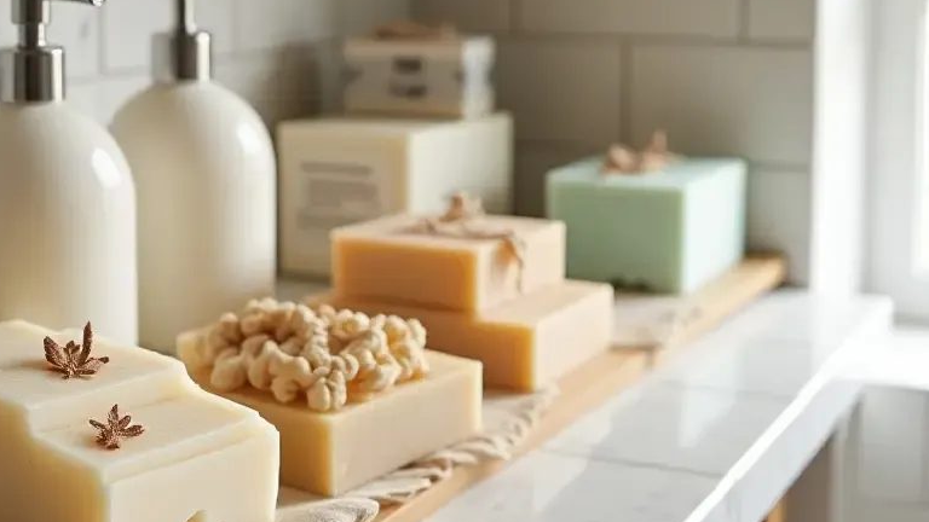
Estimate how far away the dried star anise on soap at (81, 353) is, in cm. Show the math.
Endpoints: (44, 356), (94, 339)
Actual span ≈ 2.7 cm
Span in the image = √((94 − 44)² + (356 − 339)²) = 53 px
Focal length ≈ 1660 px
Distance = focal length × actual span / span in the image = 1660 × 2.7 / 53 = 84.6 cm
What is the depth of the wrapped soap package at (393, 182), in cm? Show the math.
Endpoints: (278, 192), (512, 192)
Actual span ≈ 20.8 cm
Span in the image = 512 − 278 = 234 px
Distance = focal length × actual span / span in the image = 1660 × 20.8 / 234 = 147.6 cm
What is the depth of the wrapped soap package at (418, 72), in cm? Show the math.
Endpoints: (342, 77), (491, 77)
Actual span ≈ 14.1 cm
Span in the image = 491 − 342 = 149 px
Distance = focal length × actual span / span in the image = 1660 × 14.1 / 149 = 157.1 cm
